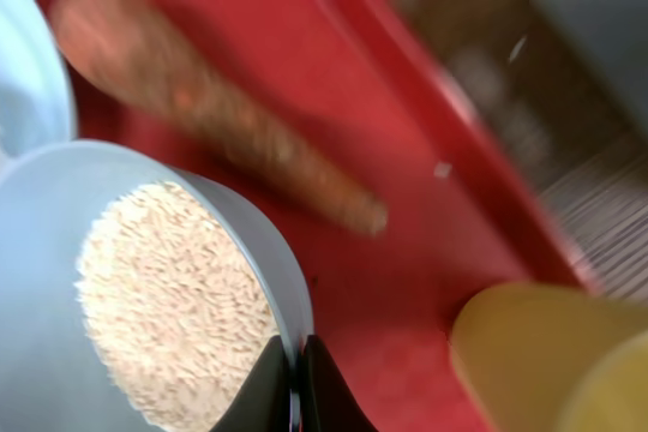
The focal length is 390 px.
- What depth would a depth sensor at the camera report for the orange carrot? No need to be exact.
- 13 centimetres.
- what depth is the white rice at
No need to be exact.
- 13 centimetres.
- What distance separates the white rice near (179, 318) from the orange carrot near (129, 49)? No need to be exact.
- 9 centimetres.
